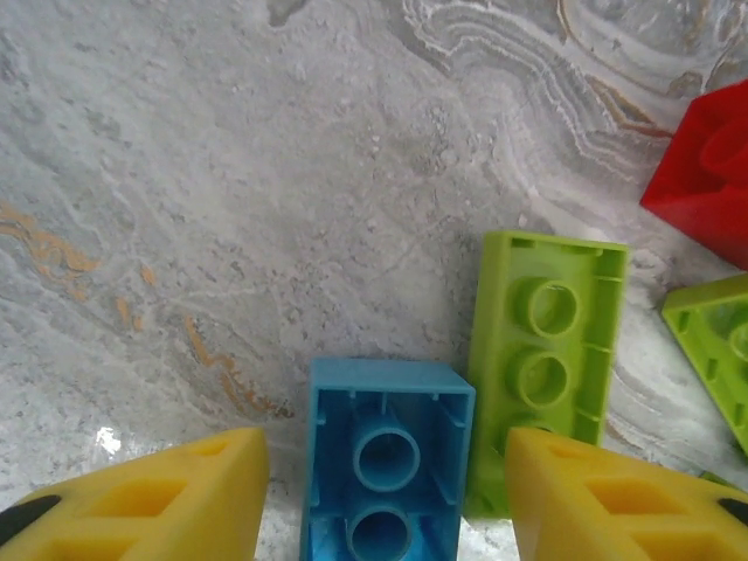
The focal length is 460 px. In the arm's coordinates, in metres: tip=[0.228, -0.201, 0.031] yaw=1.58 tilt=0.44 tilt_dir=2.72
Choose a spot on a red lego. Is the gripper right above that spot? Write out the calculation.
Red lego: pixel (703, 172)
Where the gripper would land: (386, 453)
Offset right in the picture ≈ 0.075 m
Offset up in the picture ≈ 0.058 m
Picture right, in the arm's axes = (cos(yaw), sin(yaw)) = (cos(1.58), sin(1.58)) = (-0.009, 1.000)
Picture up, in the arm's axes = (-sin(yaw), cos(yaw)) = (-1.000, -0.009)
Move = offset right × picture right + offset up × picture up = 0.075 × (-0.009, 1.000) + 0.058 × (-1.000, -0.009) = (-0.059, 0.074) m
Goal = tip + move = (0.228, -0.201) + (-0.059, 0.074) = (0.169, -0.127) m
Distance to move = √((-0.059)² + 0.074²) = 0.095 m
Lined up (within 0.02 m)? 0.095 ≥ 0.02, so no
